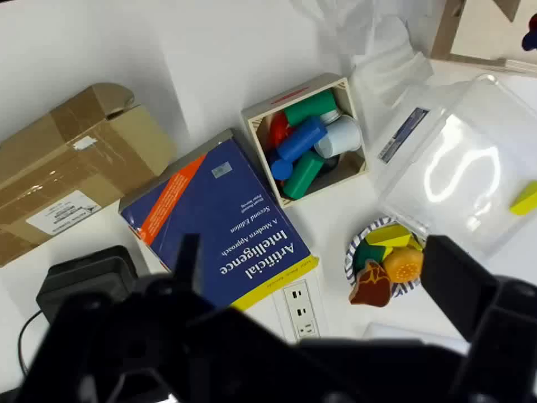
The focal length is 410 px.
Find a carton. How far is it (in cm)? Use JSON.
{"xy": [41, 173], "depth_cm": 44.5}
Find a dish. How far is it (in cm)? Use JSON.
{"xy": [349, 259], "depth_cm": 61.6}
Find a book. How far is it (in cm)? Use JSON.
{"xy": [230, 218], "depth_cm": 55.2}
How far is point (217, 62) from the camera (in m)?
0.53
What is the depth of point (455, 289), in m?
0.14
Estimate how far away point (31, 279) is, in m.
0.61
